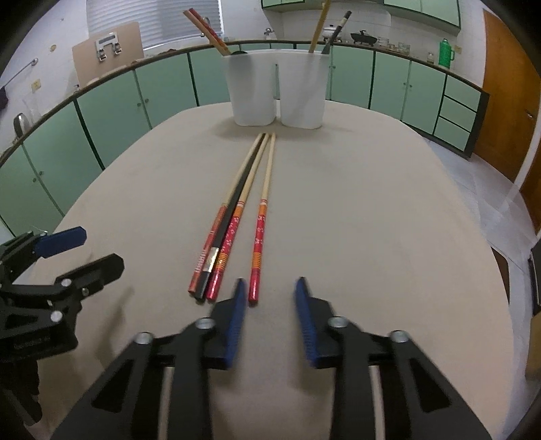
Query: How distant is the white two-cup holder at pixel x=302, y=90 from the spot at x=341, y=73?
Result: around 2147mm
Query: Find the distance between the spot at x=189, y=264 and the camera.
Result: around 140mm
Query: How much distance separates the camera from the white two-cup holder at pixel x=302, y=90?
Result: around 232mm
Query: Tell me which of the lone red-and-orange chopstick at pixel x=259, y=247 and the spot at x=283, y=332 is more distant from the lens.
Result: the lone red-and-orange chopstick at pixel x=259, y=247
